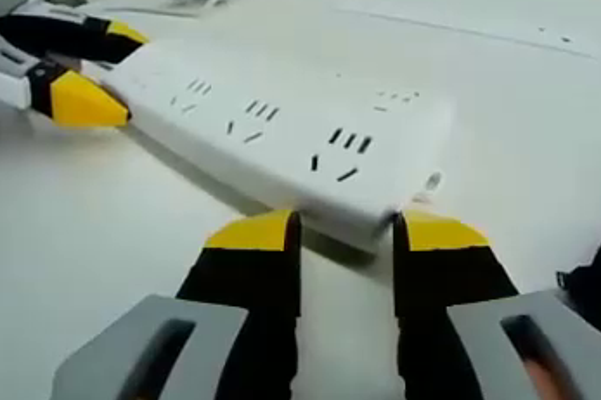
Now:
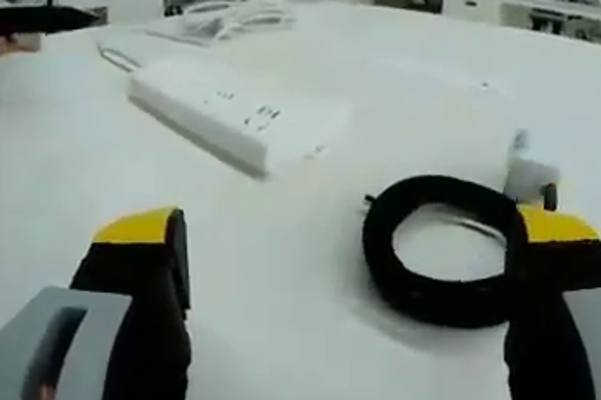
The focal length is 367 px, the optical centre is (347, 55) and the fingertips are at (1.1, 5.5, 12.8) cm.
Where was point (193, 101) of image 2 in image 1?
[212, 128]
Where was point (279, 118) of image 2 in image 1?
[371, 149]
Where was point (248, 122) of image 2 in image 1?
[318, 162]
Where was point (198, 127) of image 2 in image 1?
[235, 177]
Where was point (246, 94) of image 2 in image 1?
[294, 106]
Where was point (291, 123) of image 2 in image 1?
[388, 152]
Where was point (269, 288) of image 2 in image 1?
out of view
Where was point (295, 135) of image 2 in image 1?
[397, 172]
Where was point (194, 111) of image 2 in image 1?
[222, 150]
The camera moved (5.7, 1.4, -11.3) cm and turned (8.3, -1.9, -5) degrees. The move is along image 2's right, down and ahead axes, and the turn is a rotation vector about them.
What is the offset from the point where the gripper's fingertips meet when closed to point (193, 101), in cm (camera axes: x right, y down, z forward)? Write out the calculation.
Match in image 1: (212, 128)
Lens distortion: small
With the camera's turn undone = (212, 128) rotated by (-8.3, 1.9, 5) degrees = (213, 172)
Shift in y = 172 - 101 = 71 px
Pixels from centre = 172 - 55 = 117 px
Depth = (focal length × move down - pixels from centre × move ahead) / shift = (367 × 1.4 - 117 × (-11.3)) / 71 = (513.8 - (-1322.1)) / 71 = 1835.9 / 71 = 25.9 cm
Right of the camera ≈ -11.7 cm
Down from the camera ≈ 3.5 cm
From the fingertips = (right, down, depth) - fingertips = (-11.7, 3.5, 25.9) - (1.1, 5.5, 12.8) = (-12.8, -2.0, 13.1) cm
Is that point where the fingertips would close? no
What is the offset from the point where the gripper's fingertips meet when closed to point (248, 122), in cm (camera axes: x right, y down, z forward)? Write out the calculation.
Match in image 1: (318, 162)
Lens distortion: small
With the camera's turn undone = (318, 162) rotated by (-8.3, 1.9, 5) degrees = (317, 220)
Shift in y = 220 - 122 = 98 px
Pixels from centre = 220 - 55 = 165 px
Depth = (focal length × move down - pixels from centre × move ahead) / shift = (367 × 1.4 - 165 × (-11.3)) / 98 = (513.8 - (-1864.5)) / 98 = 2378.3 / 98 = 24.3 cm
Right of the camera ≈ -6.8 cm
Down from the camera ≈ 4.6 cm
From the fingertips = (right, down, depth) - fingertips = (-6.8, 4.6, 24.3) - (1.1, 5.5, 12.8) = (-7.9, -0.9, 11.5) cm
Is that point where the fingertips would close? no
